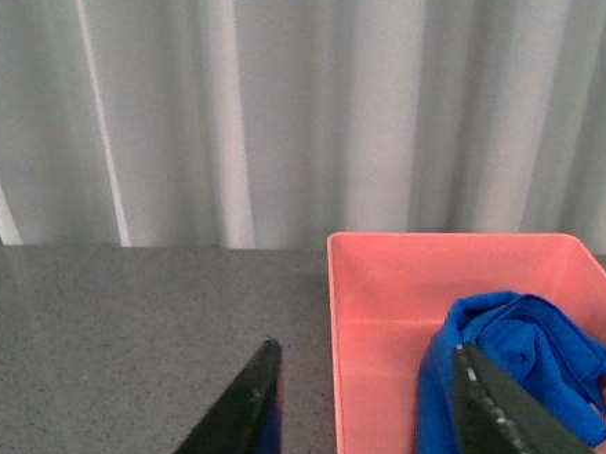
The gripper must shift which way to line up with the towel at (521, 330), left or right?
Right.
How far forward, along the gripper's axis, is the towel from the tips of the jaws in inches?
10.7 in.
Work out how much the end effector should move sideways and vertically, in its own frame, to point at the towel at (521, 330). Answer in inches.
Right 6.4 in, down 8.7 in.
